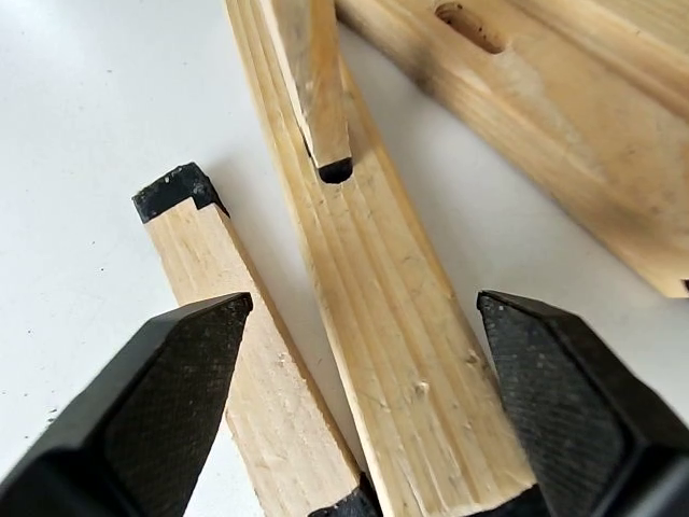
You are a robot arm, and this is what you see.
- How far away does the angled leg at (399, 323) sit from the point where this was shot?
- Close to 0.098 meters.
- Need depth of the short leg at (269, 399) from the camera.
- 0.102 meters, roughly.
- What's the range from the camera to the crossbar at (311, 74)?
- That's 0.089 meters.
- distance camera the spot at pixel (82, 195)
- It's roughly 0.142 meters from the lens.
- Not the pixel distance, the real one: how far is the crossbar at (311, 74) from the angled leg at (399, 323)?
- Close to 0.074 meters.
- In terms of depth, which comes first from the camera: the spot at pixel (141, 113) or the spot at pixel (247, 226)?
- I'd say the spot at pixel (247, 226).
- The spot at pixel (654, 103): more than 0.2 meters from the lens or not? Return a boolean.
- False
